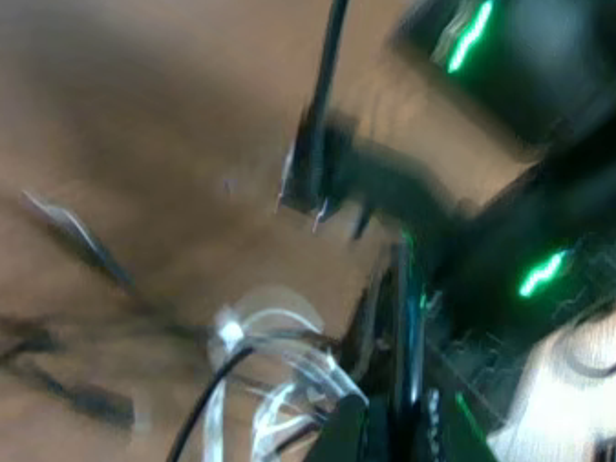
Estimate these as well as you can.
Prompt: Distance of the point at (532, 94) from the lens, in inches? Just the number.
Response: 6.0

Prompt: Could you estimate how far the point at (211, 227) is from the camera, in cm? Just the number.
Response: 40.3

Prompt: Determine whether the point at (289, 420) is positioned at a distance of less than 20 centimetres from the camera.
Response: No

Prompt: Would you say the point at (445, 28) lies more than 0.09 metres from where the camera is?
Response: Yes

